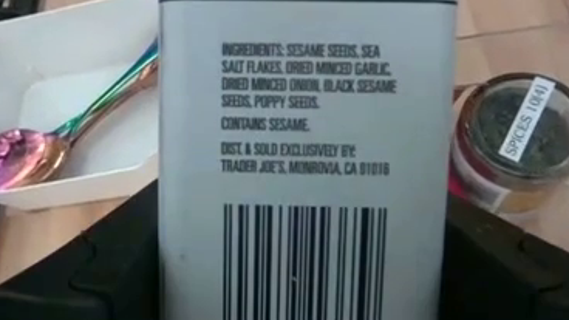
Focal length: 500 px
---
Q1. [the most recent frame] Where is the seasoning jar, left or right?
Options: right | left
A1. right

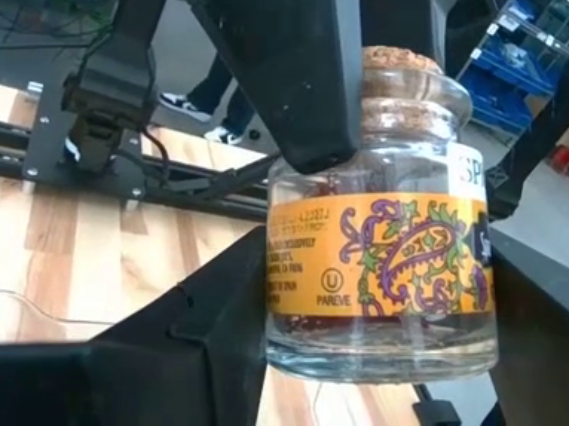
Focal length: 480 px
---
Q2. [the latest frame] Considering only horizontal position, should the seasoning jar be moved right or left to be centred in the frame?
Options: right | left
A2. left

